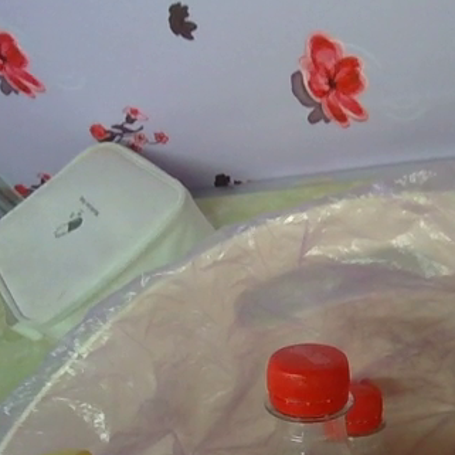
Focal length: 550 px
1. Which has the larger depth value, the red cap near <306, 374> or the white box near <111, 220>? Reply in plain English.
Looking at the red cap near <306, 374> and the white box near <111, 220>, the one further back is the white box.
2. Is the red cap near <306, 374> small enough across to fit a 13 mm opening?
no
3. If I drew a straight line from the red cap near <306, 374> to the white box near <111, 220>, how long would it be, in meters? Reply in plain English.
A straight line from the red cap near <306, 374> to the white box near <111, 220> would be 0.499 m long.
